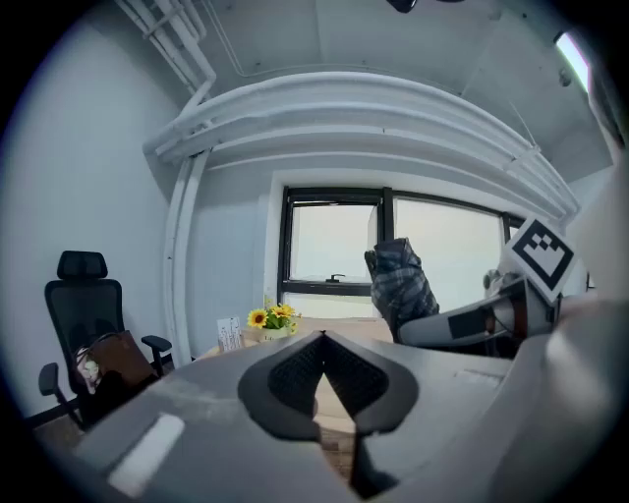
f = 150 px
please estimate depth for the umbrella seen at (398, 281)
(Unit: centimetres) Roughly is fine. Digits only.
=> 15
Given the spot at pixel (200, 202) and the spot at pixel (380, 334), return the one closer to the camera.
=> spot at pixel (380, 334)
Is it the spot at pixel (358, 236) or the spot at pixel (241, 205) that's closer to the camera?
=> spot at pixel (241, 205)
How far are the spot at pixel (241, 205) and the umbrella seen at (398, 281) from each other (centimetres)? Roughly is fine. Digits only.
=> 121
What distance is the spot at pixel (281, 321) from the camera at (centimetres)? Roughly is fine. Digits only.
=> 60
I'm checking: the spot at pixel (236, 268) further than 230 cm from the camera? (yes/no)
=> No
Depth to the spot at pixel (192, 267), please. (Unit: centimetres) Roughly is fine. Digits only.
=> 109
